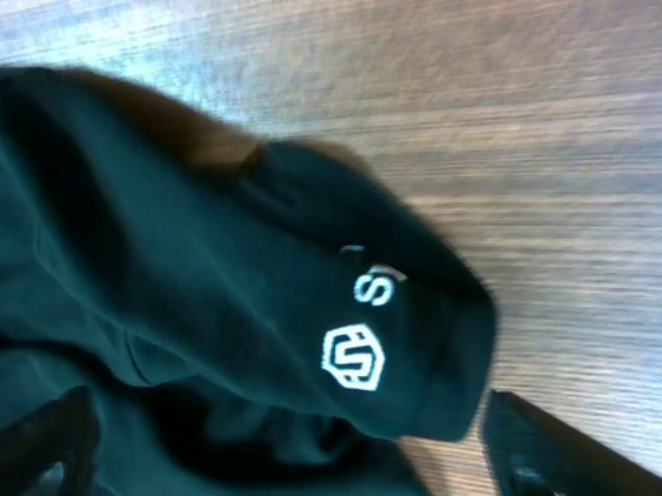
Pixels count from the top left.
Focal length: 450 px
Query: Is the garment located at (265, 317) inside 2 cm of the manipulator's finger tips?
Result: No
